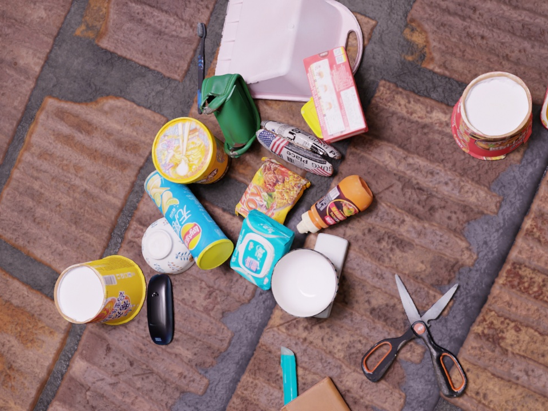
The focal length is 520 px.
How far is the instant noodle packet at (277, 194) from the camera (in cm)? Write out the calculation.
Edges: (276, 160), (244, 218)
Actual size across the view ≈ 12.2 cm
Size in the image = √((276 - 244)² + (218 - 160)²) = 66 px
Depth = focal length · actual size / size in the image = 520 · 12.2 / 66 = 96.1 cm
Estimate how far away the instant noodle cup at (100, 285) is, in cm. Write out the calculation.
Edges: (54, 290), (146, 289)
Actual size across the view ≈ 17.6 cm
Size in the image = √((146 - 54)² + (290 - 289)²) = 92 px
Depth = focal length · actual size / size in the image = 520 · 17.6 / 92 = 99.5 cm
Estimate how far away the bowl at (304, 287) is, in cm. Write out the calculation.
Edges: (304, 248), (304, 317)
Actual size across the view ≈ 12.0 cm
Size in the image = 317 - 248 = 69 px
Depth = focal length · actual size / size in the image = 520 · 12.0 / 69 = 90.4 cm
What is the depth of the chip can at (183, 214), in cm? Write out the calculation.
Edges: (150, 173), (222, 264)
Actual size across the view ≈ 21.3 cm
Size in the image = √((222 - 150)² + (264 - 173)²) = 116 px
Depth = focal length · actual size / size in the image = 520 · 21.3 / 116 = 95.5 cm
